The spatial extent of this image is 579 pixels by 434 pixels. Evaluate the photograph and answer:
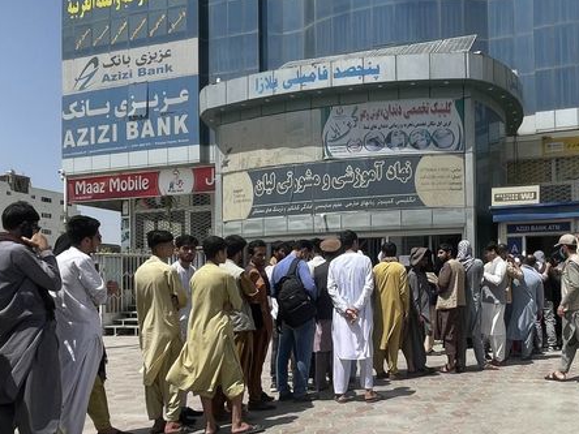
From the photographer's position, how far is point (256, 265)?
617cm

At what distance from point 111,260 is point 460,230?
32.4 ft

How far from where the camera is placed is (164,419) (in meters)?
5.16

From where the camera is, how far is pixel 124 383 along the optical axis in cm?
827

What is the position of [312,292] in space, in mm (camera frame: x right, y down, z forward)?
(235, 756, 6217)

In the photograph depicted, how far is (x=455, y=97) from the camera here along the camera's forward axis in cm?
1509

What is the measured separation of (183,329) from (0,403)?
1829 mm

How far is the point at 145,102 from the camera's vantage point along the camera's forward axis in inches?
997

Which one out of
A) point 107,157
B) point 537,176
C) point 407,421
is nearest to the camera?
point 407,421

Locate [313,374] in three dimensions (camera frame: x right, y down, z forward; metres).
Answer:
(0.28, 1.77, 6.97)

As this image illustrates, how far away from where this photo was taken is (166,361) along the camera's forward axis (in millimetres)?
5138

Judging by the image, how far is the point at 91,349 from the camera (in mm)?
4611

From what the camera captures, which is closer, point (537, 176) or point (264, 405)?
point (264, 405)

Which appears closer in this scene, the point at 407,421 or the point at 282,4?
the point at 407,421

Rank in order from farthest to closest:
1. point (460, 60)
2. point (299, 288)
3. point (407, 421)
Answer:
point (460, 60)
point (299, 288)
point (407, 421)

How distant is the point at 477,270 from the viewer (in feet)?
26.4

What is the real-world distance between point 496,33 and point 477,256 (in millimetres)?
9265

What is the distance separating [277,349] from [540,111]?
16.6 metres

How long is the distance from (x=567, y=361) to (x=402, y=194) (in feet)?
28.6

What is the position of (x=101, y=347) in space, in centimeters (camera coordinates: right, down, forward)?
(-140, 98, 476)

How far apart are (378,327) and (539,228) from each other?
32.3 ft

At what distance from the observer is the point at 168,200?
26340 millimetres

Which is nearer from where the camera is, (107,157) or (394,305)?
(394,305)
